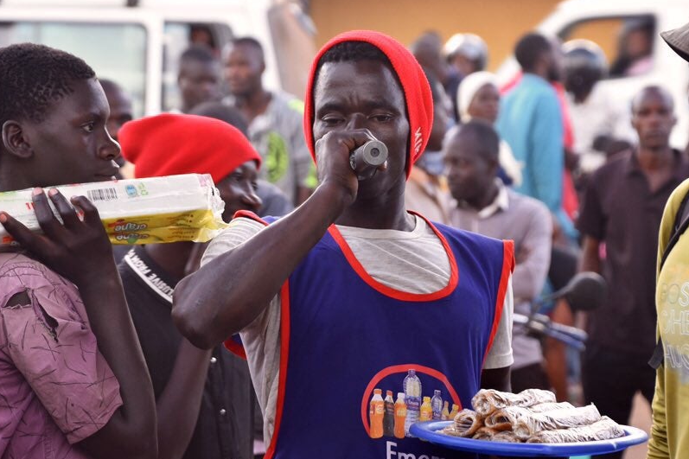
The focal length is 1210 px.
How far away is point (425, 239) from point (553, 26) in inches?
409

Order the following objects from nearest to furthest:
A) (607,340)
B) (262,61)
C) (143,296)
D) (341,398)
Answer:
(341,398) < (143,296) < (607,340) < (262,61)

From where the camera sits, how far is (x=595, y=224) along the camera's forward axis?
21.3 feet

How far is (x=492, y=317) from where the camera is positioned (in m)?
2.72

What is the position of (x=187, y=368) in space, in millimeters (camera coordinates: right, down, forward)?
(-405, 358, 3128)

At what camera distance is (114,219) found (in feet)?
8.72

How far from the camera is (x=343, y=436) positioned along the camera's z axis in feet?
8.17

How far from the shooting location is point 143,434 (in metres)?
2.69

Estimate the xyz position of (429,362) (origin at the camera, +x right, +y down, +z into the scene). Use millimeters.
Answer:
(179, 281, 2559)

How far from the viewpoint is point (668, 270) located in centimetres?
281

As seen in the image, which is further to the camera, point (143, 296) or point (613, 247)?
point (613, 247)

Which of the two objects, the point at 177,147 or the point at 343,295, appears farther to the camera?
the point at 177,147

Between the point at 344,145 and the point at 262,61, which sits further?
the point at 262,61

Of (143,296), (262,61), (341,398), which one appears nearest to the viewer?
(341,398)

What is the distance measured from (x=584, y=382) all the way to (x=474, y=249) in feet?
11.6

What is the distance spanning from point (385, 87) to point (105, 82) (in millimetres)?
3644

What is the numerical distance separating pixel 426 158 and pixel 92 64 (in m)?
3.72

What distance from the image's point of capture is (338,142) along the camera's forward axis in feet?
8.26

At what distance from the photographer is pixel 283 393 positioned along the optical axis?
253cm

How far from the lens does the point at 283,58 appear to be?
9.80m

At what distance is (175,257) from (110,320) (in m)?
0.85

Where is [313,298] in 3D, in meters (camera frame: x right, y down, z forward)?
(-0.07, 0.14, 2.55)

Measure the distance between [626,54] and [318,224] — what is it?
403 inches
